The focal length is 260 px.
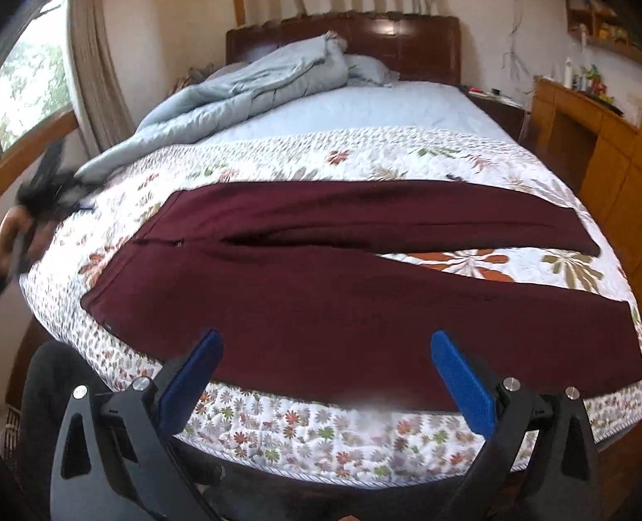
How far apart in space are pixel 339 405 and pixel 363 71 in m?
1.55

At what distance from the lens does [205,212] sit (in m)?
0.42

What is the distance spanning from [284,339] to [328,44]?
1.61 metres

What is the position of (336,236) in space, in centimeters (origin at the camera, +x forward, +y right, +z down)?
(33.2, 2.1, -3.2)

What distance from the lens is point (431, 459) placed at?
154mm

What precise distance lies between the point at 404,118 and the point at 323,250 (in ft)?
2.23

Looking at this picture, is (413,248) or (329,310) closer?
(329,310)

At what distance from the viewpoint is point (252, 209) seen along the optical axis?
0.40 metres

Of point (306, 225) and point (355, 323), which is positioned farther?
point (306, 225)

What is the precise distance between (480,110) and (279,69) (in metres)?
1.01

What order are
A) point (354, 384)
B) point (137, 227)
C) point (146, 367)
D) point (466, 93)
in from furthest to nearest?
point (466, 93), point (137, 227), point (146, 367), point (354, 384)

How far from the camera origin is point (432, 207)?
0.35 metres

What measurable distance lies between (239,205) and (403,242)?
0.891ft

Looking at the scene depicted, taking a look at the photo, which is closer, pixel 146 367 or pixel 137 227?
pixel 146 367

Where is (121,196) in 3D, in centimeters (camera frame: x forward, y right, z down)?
(60.5, -63.2, -20.3)

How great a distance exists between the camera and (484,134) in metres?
0.64

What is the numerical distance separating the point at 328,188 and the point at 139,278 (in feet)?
1.11

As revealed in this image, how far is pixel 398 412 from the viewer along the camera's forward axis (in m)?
0.19

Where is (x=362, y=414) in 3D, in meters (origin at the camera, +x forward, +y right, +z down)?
(0.193, 0.036, 0.136)

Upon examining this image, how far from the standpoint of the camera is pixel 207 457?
0.19 meters

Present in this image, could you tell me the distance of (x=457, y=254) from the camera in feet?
0.97

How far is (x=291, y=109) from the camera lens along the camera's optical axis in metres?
0.97

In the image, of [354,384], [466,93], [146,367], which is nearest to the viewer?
[354,384]
